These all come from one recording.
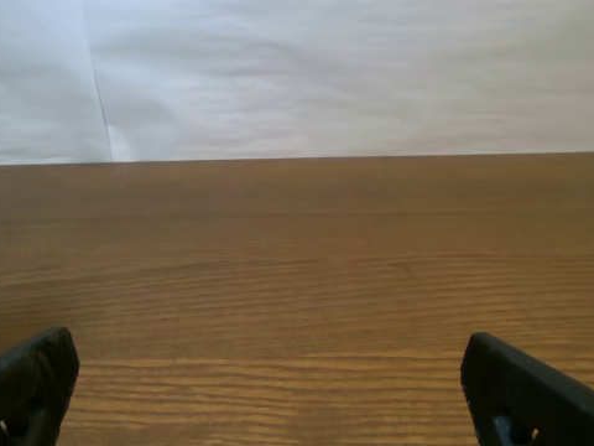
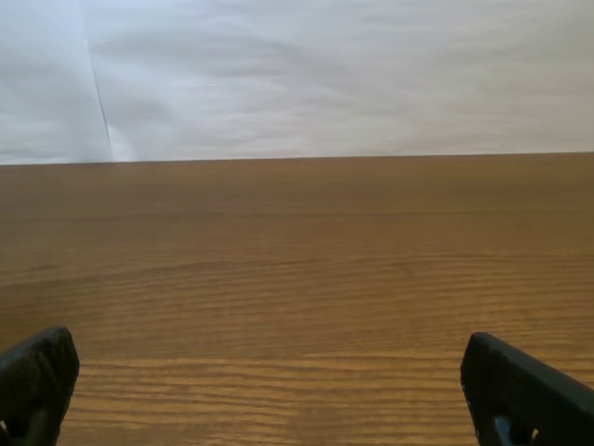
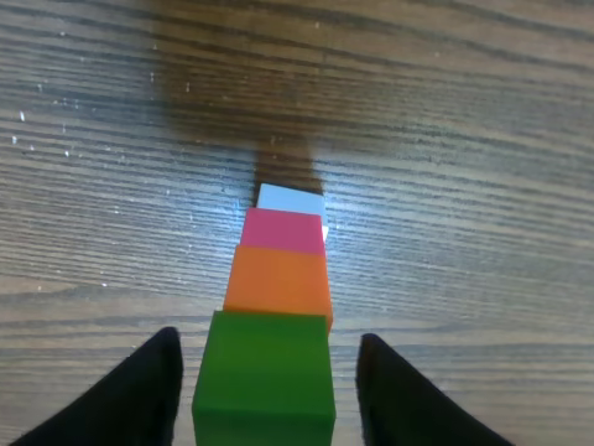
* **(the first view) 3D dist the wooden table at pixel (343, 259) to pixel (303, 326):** 10.4 centimeters
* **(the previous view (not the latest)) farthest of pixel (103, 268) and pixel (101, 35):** Pixel (101, 35)
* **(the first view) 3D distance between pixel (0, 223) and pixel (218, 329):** 32.9 centimeters
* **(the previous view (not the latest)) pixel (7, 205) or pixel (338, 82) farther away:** Pixel (338, 82)
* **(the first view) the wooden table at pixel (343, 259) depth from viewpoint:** 42.3 centimeters
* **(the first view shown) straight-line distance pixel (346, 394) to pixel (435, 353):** 8.4 centimeters
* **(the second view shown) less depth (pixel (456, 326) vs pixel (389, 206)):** Pixel (456, 326)
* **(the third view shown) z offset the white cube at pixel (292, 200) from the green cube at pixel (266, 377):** 8.5 centimeters
